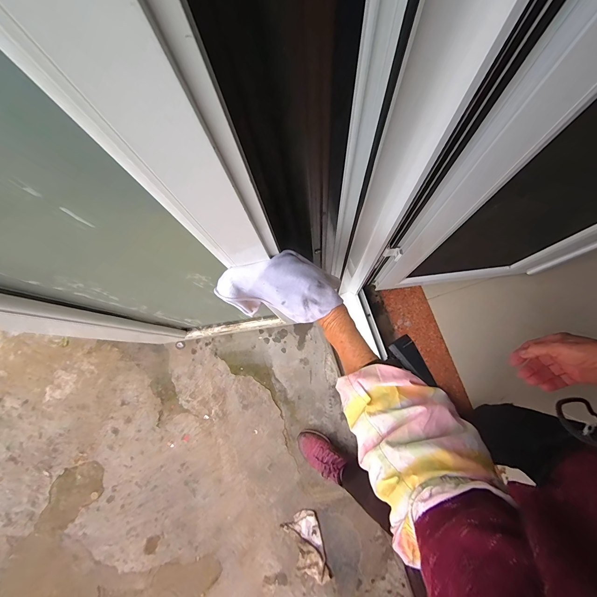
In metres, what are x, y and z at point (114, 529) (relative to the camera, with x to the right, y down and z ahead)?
(-0.627, 0.788, 1.003)

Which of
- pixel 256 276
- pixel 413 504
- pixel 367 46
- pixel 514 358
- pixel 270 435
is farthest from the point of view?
pixel 270 435

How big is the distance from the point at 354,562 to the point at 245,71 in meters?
1.212

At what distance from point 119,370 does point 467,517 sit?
1197 mm

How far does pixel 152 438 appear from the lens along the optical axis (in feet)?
3.483

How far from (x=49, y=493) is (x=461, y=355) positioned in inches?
60.10

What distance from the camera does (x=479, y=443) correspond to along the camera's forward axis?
0.280m

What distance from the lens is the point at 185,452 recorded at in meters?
1.059

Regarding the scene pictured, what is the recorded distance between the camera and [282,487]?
962 millimetres

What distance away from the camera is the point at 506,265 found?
0.862 meters

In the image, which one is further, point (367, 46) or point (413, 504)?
point (413, 504)

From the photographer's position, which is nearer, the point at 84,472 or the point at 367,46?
the point at 367,46

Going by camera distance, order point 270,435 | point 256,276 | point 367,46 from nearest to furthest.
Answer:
point 367,46
point 256,276
point 270,435

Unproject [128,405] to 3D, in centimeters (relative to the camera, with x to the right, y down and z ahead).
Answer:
(-61.7, 38.7, 106.8)

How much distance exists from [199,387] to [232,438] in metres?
0.216

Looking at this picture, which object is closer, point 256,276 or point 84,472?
point 256,276

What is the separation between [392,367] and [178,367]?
3.193ft

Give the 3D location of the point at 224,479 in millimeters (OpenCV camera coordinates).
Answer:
(-259, 635, 1031)

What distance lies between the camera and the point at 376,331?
0.952m

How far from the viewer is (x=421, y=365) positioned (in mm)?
352

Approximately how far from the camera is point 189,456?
1056mm

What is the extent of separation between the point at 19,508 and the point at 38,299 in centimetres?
110.5

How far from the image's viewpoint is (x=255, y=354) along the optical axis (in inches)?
41.18
